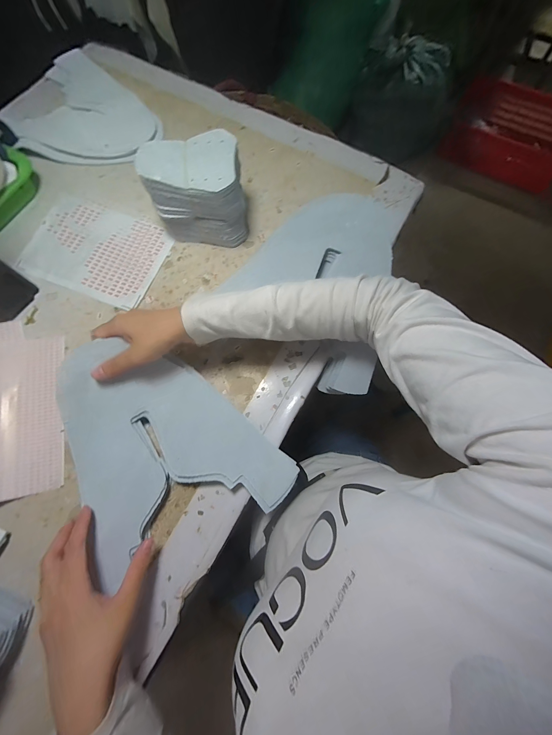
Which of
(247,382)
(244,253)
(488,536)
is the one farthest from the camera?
(244,253)

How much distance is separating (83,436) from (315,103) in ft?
5.96

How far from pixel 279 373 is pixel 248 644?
266mm

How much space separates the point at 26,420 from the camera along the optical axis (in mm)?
362

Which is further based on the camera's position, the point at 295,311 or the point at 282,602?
the point at 295,311

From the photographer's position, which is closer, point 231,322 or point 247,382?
point 231,322

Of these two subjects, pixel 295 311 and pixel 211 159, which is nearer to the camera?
pixel 295 311

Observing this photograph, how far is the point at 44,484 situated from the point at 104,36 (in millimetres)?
2505

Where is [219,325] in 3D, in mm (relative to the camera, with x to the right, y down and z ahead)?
(-59, -44, 295)

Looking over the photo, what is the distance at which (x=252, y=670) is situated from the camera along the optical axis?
8.01 inches

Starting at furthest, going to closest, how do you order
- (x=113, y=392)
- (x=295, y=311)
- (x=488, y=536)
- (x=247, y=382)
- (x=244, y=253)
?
(x=244, y=253)
(x=247, y=382)
(x=113, y=392)
(x=295, y=311)
(x=488, y=536)

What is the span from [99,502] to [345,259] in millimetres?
433

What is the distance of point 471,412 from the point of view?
0.624 feet

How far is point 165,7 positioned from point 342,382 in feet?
6.66

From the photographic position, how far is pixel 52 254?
432mm

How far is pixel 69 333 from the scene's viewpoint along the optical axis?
1.312ft

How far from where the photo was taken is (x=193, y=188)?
0.33 meters

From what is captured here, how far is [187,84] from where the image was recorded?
529 millimetres

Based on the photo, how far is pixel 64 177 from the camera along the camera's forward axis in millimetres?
471

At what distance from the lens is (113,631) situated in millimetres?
243

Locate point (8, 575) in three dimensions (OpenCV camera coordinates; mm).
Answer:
(-306, 239, 322)

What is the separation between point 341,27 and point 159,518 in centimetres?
196.8

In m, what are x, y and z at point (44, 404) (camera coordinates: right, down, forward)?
(-0.311, 0.050, 0.377)
